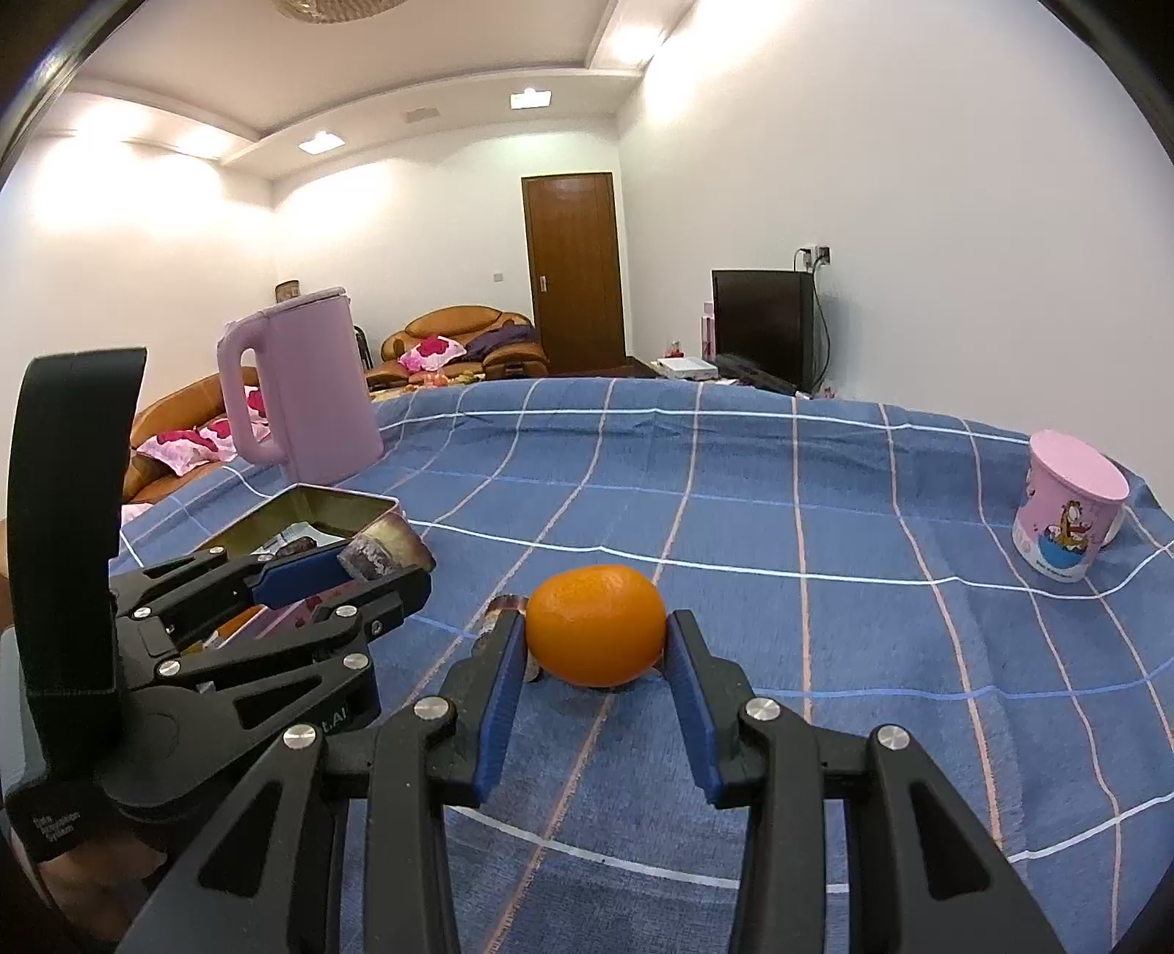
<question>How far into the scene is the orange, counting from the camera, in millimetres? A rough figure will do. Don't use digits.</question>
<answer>One hundred eight millimetres.</answer>
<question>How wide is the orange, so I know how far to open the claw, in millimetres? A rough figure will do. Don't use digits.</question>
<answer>Thirty-seven millimetres.</answer>
